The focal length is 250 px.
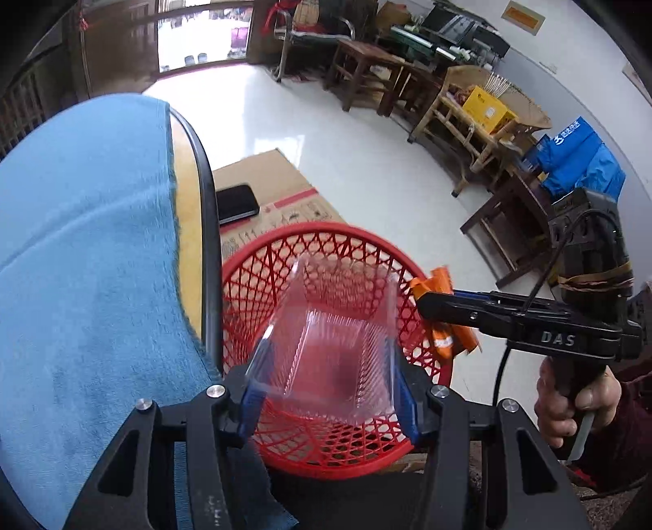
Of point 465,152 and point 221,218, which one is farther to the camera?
point 465,152

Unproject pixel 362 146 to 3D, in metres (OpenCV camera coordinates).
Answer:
(0.212, -0.769, 1.293)

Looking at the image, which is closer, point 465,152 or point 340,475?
point 340,475

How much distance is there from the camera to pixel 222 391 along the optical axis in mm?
74

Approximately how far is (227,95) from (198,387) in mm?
1924

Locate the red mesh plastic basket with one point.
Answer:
(424, 367)

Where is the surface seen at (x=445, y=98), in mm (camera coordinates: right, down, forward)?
(738, -1117, 1102)

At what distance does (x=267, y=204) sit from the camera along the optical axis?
1.378ft

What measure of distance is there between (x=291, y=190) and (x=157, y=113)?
11.09 inches

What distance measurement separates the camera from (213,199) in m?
0.19

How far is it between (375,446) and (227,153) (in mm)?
1277

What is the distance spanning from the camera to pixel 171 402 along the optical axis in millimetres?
119

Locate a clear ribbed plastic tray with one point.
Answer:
(330, 351)

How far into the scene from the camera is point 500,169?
1.26 meters

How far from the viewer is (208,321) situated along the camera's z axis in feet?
0.48

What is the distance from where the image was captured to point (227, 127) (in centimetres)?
114.9

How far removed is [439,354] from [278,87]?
205.4 cm

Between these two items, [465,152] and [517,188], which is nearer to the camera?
[517,188]

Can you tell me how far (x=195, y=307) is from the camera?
0.15 m
